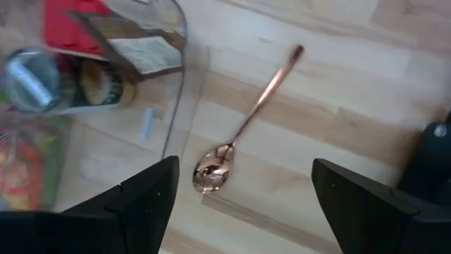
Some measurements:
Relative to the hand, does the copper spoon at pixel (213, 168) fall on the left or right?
Left
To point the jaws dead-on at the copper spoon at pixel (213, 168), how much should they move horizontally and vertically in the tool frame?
1.0 inches to the left, 3.6 inches down
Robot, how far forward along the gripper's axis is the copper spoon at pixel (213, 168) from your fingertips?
6.1 inches
